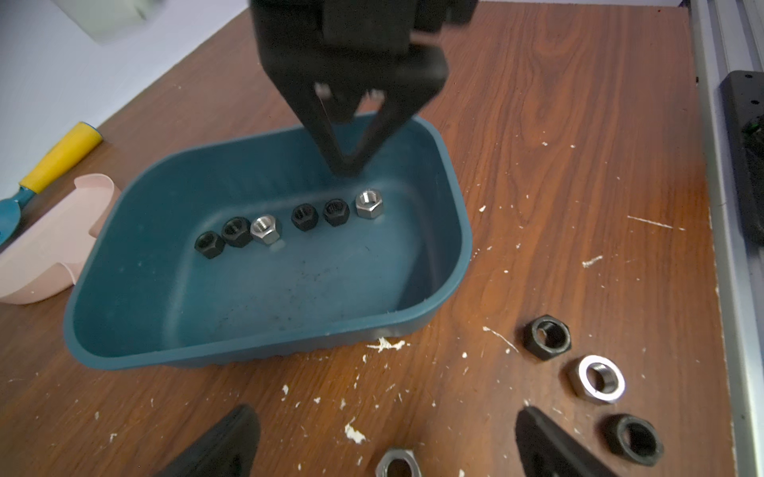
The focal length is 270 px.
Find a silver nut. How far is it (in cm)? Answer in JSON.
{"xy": [603, 393], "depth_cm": 16.0}
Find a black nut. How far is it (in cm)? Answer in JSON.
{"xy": [547, 333], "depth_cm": 18.1}
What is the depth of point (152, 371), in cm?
20.5
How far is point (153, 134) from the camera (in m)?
0.369
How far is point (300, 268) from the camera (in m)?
0.230
